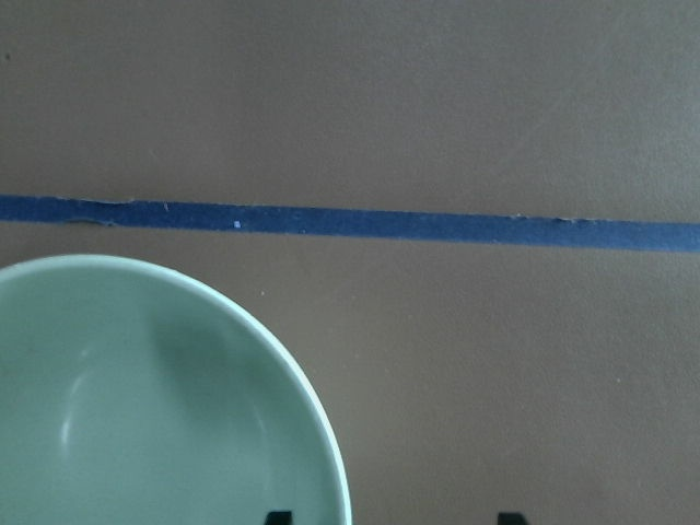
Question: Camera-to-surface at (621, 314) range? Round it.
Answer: ~17 centimeters.

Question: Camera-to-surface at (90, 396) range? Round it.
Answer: ~17 centimeters.

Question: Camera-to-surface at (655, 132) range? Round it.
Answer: ~18 centimeters.

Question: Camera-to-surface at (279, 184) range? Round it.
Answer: ~18 centimeters.

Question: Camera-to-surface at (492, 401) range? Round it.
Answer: ~18 centimeters.

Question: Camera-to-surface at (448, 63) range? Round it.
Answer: ~18 centimeters.

